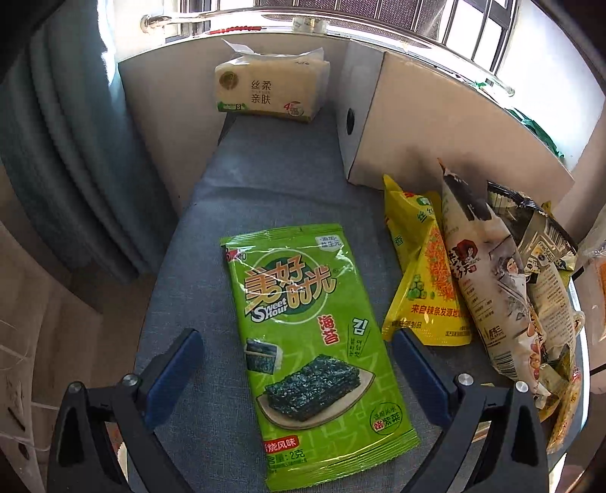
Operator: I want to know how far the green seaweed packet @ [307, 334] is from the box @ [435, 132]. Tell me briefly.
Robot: approx 17.1 centimetres
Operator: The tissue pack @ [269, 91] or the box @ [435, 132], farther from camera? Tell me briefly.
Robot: the tissue pack
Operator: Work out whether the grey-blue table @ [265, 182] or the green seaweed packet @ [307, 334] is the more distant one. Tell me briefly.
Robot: The grey-blue table lies farther out.
